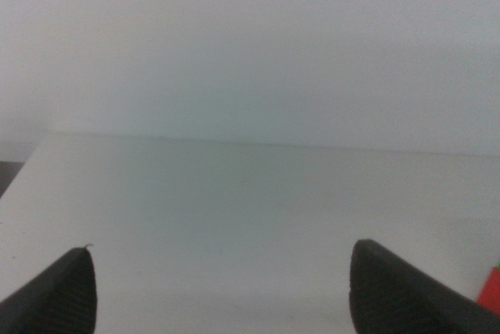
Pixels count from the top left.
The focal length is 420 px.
### From the tips of the fingers, how far is it to the white slab located at x=223, y=225? Answer in centimetres. Answer in JSON.
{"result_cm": 33.7}

